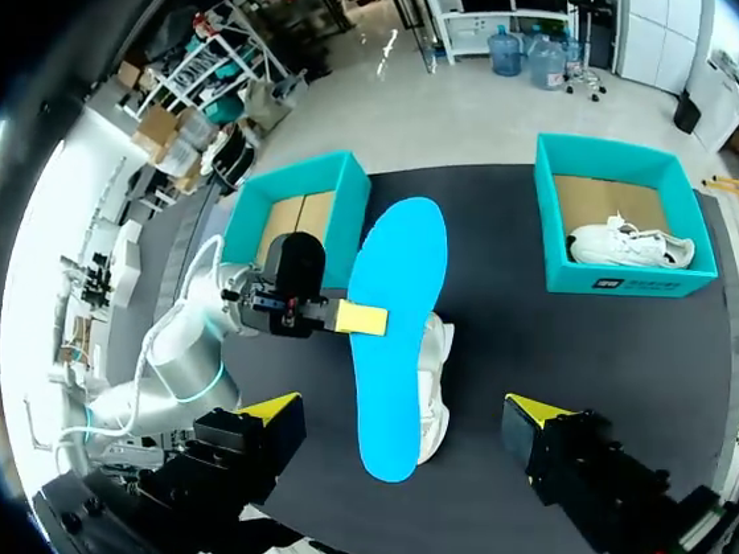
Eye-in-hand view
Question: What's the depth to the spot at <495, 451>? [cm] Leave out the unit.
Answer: 39.9

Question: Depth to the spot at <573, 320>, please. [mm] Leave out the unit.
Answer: 419

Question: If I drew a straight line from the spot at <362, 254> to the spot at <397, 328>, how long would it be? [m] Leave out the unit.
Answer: 0.081

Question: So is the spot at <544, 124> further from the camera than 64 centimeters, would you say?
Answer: Yes

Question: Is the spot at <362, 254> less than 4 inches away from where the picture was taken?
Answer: No

